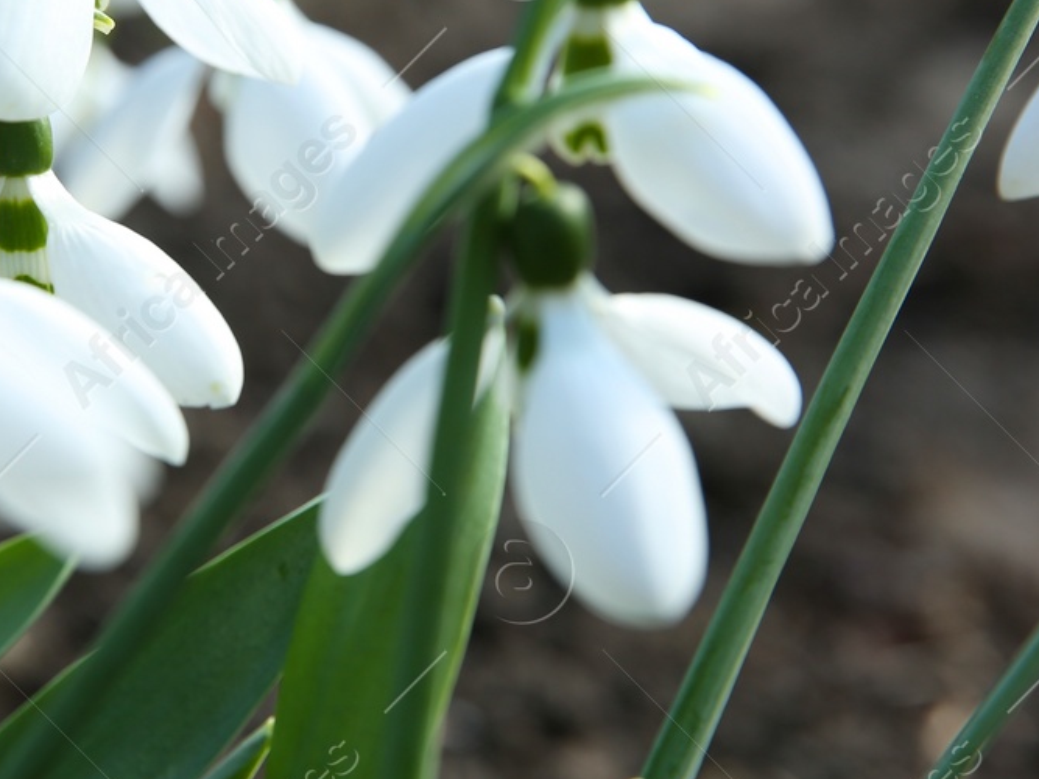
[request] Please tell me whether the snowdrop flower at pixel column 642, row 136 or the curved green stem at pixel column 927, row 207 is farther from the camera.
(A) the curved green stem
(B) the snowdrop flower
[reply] A
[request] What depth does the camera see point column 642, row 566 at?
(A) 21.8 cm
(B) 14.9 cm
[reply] B
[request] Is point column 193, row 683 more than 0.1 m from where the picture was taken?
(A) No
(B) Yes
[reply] B
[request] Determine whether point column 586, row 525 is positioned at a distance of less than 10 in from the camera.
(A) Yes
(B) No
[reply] A
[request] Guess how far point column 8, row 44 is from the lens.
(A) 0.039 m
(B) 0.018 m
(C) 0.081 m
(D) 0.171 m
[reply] D
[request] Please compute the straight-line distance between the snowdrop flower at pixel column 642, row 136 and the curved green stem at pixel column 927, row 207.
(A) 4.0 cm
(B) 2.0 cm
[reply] A
